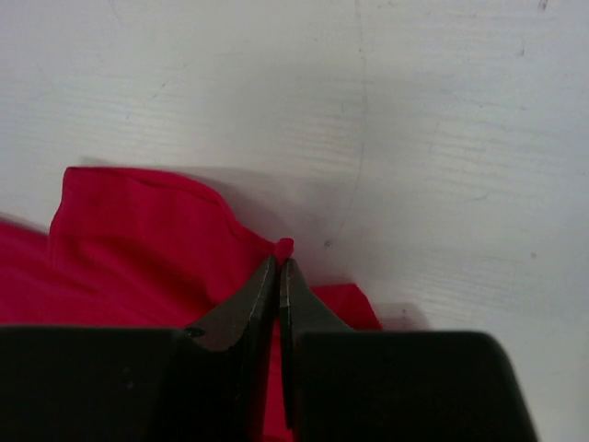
the surface at 339,187 range from camera (centimeters): 17.0
camera-to-surface at 572,388 distance (centimeters): 16.7
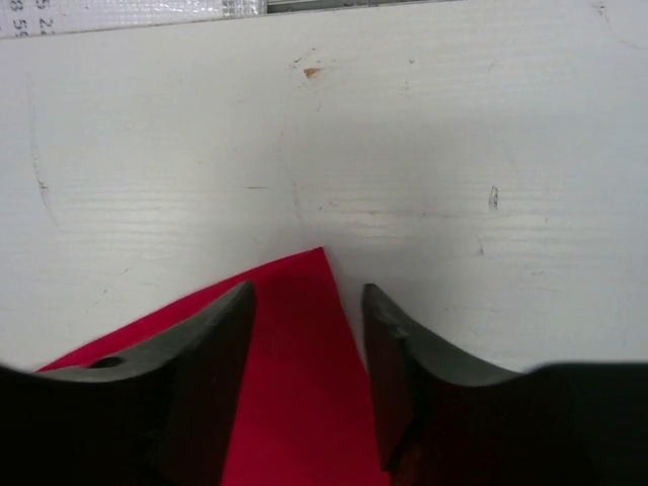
the surface at 72,253 range from camera (centimeters): 17.9
camera-to-surface at 169,156 distance (centimeters): 16.3
